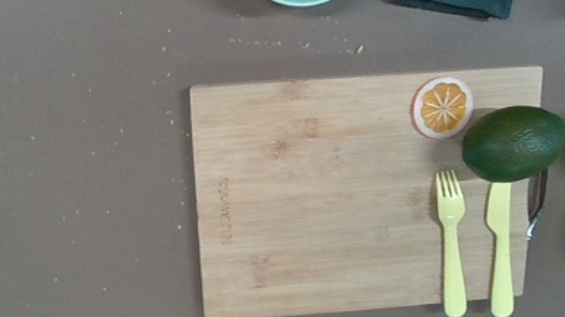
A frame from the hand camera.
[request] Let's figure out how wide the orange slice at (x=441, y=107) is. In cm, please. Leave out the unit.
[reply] 5.6
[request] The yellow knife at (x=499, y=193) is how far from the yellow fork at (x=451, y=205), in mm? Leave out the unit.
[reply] 52
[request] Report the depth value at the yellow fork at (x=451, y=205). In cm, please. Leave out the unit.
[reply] 53.4
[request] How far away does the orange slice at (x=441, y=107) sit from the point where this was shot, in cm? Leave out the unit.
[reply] 51.9
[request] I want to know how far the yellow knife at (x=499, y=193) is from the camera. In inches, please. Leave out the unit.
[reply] 21.3
